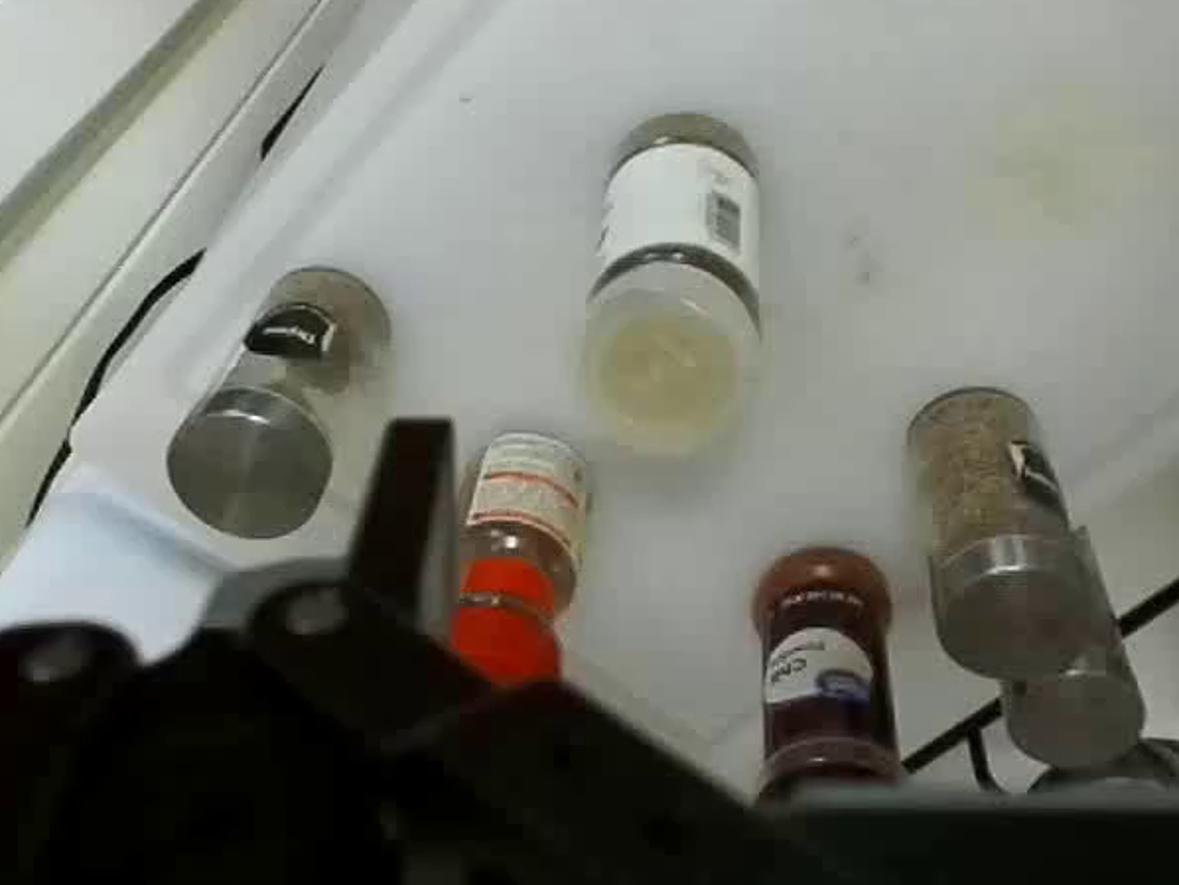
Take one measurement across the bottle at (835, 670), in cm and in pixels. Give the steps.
Actual size ≈ 3.9 cm
Endpoints: (761, 676), (885, 667)
Size in pixels = √((885 − 761)² + (676 − 667)²) = 124 px
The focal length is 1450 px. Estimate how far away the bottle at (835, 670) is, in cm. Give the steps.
Depth = focal length × actual size / size in pixels = 1450 × 3.9 / 124 = 45.6 cm
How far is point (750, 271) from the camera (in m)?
0.367
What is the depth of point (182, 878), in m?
0.114
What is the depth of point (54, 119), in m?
0.865
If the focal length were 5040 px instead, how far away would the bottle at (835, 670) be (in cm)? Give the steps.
Depth = focal length × actual size / size in pixels = 5040 × 3.9 / 124 = 158.5 cm
